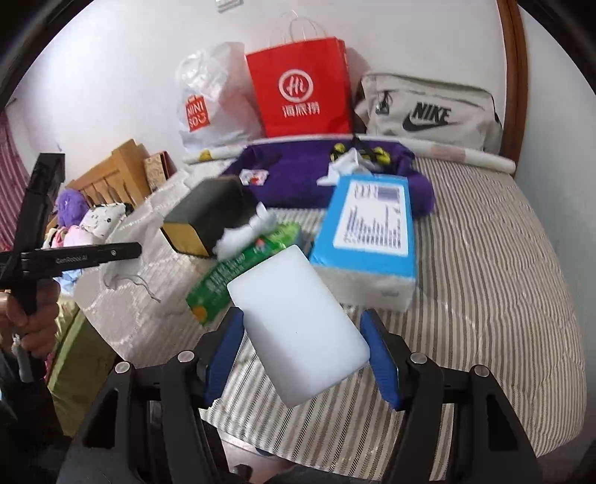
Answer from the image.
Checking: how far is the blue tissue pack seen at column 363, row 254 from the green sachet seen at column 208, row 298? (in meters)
It's about 0.17 meters.

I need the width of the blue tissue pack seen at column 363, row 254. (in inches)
Probably around 3 inches.

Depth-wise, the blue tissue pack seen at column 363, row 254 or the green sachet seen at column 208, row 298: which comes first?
The blue tissue pack is nearer.

